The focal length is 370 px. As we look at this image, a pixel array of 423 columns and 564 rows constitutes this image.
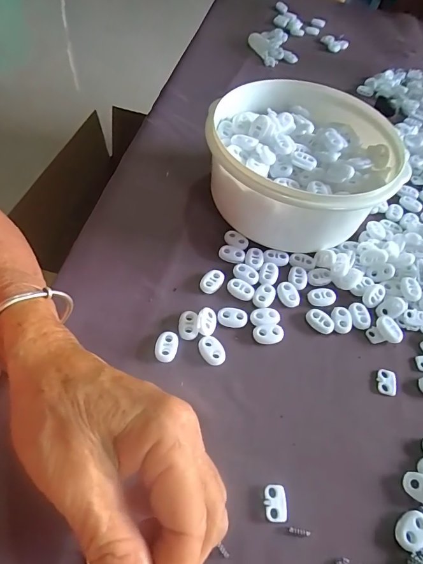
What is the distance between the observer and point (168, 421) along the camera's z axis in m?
0.147

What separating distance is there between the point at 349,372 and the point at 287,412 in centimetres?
5.7

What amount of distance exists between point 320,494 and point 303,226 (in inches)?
7.06

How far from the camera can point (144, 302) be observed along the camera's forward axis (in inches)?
11.08

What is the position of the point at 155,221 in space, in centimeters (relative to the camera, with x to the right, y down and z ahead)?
(-5.0, -5.4, 33.3)

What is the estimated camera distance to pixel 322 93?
1.119 feet

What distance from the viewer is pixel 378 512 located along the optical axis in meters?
0.217

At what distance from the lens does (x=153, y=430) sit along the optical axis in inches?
5.73

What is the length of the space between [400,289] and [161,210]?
21.8 centimetres

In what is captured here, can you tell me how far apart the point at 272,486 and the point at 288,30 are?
634mm

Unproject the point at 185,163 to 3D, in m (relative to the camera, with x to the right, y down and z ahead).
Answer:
(-0.026, -0.121, 0.376)

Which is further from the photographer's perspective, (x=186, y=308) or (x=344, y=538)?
(x=186, y=308)

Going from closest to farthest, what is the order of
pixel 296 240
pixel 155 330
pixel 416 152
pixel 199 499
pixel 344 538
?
pixel 199 499 → pixel 344 538 → pixel 155 330 → pixel 296 240 → pixel 416 152

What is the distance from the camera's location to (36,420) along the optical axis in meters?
0.148

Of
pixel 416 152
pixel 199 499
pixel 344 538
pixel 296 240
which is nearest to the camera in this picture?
pixel 199 499

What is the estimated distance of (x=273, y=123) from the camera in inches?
12.19

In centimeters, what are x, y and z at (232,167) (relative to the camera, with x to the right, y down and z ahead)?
(1.5, -8.4, 26.9)

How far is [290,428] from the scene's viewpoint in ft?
0.791

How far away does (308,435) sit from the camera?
0.239 meters

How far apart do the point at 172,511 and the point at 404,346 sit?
218 mm

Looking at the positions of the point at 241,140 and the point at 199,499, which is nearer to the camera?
the point at 199,499

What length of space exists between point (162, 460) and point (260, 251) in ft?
0.671

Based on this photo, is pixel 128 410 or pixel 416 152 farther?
pixel 416 152
